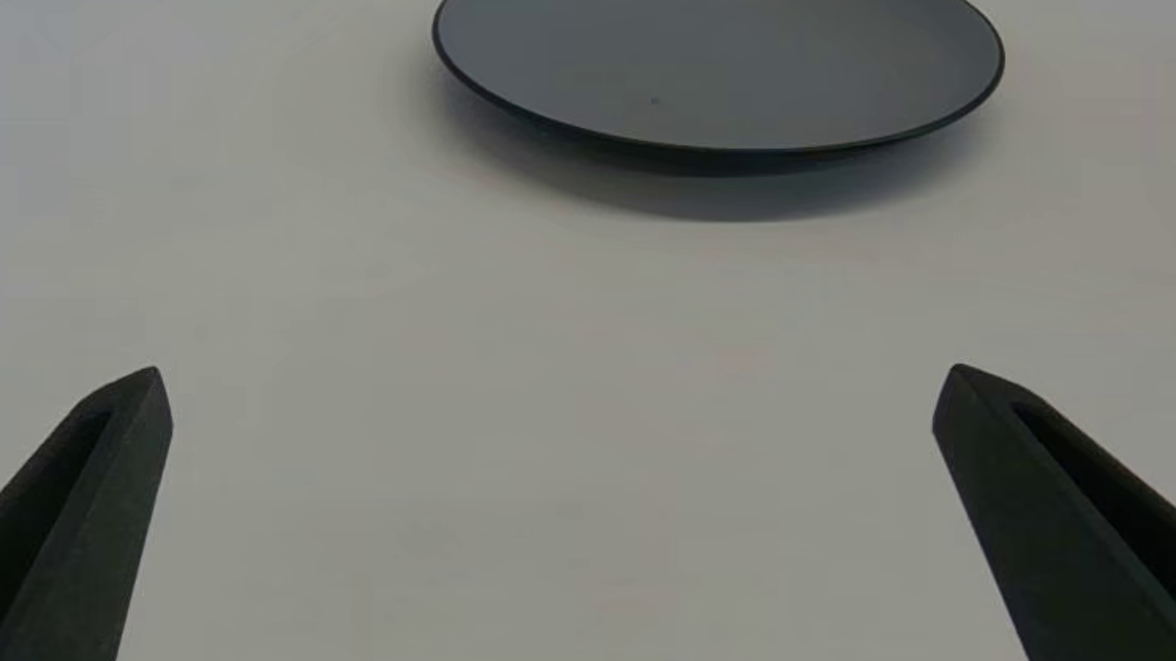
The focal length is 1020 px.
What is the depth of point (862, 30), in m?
0.44
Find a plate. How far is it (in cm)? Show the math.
Pixel: (708, 46)
Opposite edges: (433, 31), (1003, 62)
Size in pixels = sqrt((1003 - 433)^2 + (62 - 31)^2) = 571 px
Actual size ≈ 22.3 cm
Depth = focal length * actual size / size in pixels = 1020 * 22.3 / 571 = 39.8 cm
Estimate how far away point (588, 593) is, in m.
0.23
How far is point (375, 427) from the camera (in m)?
0.27
